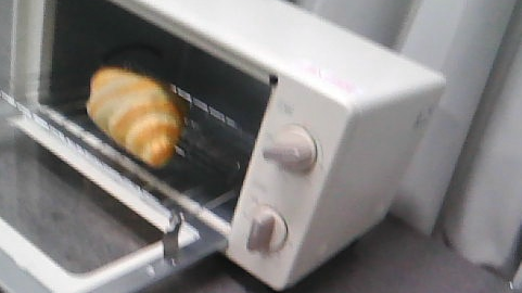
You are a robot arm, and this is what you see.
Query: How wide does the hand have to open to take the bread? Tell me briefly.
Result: 0.066 meters or so.
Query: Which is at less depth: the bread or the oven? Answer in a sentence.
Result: It looks like the oven is nearer.
